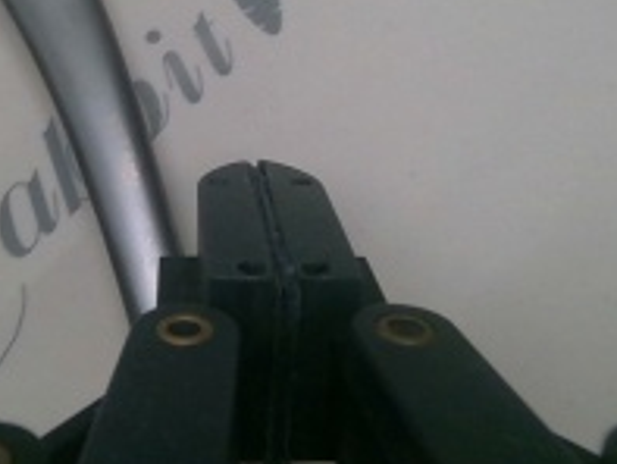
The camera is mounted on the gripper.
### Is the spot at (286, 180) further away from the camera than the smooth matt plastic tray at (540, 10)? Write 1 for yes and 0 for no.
0

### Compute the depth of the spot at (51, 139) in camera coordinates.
approx. 11.5 centimetres

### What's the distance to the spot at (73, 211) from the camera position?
approx. 11.2 centimetres

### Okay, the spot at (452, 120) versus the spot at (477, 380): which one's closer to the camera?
the spot at (477, 380)

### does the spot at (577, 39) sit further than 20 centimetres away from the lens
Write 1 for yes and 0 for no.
0

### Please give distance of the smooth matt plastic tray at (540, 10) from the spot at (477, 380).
approx. 8.7 centimetres

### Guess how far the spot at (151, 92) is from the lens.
approx. 11.9 centimetres

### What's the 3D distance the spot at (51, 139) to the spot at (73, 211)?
approx. 1.5 centimetres

